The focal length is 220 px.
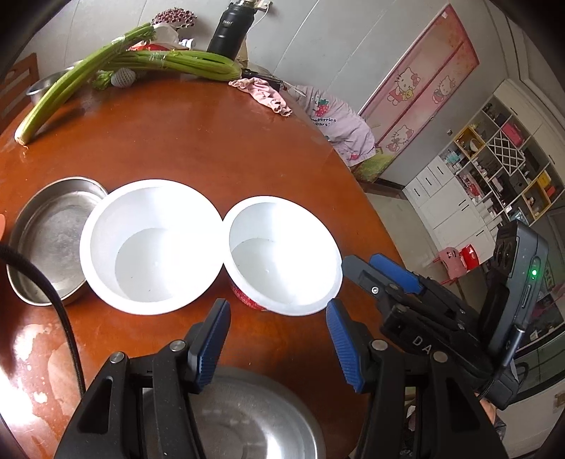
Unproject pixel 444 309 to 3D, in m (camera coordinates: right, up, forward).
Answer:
(0.143, -0.054, 0.143)

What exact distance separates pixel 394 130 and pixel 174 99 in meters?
1.963

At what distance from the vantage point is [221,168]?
0.268 metres

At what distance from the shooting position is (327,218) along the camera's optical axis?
0.305 m

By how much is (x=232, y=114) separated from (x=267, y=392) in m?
0.443

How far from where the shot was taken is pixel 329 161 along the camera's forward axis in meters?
0.416

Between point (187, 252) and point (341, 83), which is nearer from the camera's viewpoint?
point (187, 252)

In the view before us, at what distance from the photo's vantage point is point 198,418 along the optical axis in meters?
0.115

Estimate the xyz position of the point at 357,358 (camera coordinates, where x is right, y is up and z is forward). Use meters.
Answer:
(0.029, -0.042, 0.070)

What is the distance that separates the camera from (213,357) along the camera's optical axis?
0.081m

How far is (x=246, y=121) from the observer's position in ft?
1.211

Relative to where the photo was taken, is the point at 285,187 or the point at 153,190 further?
the point at 285,187

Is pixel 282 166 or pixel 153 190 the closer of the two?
pixel 153 190

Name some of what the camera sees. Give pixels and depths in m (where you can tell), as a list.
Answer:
- steel plate (49, 237)
- small steel bowl (44, 87)
- large steel bowl (247, 420): 0.129 m

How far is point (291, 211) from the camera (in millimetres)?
202

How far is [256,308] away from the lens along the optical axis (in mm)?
182

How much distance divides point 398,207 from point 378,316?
2611 millimetres

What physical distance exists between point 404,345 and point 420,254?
246.6 cm
